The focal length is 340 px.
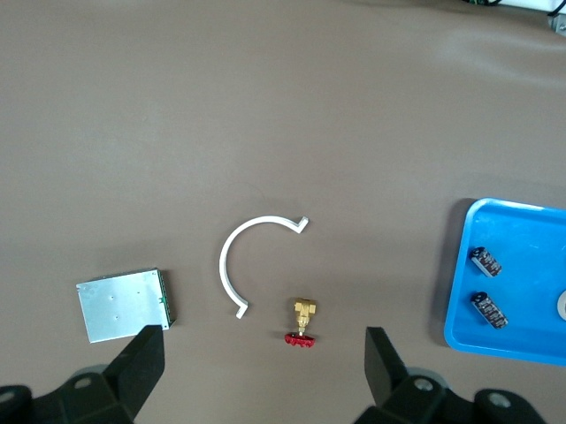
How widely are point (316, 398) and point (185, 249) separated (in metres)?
0.347

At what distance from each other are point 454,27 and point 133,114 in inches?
21.79

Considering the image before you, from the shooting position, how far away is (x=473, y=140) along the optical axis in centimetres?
58.2

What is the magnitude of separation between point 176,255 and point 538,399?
696 millimetres

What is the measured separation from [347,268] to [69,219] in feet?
1.548

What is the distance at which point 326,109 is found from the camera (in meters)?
0.570

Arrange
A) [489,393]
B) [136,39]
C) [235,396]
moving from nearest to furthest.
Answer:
[489,393] → [136,39] → [235,396]

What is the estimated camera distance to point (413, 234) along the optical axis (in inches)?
23.15

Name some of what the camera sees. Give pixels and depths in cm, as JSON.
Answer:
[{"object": "tray", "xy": [522, 281], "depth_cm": 59.8}]

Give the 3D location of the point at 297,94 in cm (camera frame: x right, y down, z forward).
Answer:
(1.9, -20.2, 56.7)

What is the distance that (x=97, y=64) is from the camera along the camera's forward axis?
550 millimetres

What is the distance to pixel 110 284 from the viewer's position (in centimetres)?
53.7

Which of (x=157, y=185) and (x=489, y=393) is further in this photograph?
(x=157, y=185)

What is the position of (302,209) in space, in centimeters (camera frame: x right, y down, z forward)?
(2.9, -1.0, 57.8)

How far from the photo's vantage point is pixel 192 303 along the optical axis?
0.581m

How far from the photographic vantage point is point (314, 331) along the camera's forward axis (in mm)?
591

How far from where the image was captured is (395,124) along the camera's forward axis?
0.576 meters

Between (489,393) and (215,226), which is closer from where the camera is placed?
(489,393)
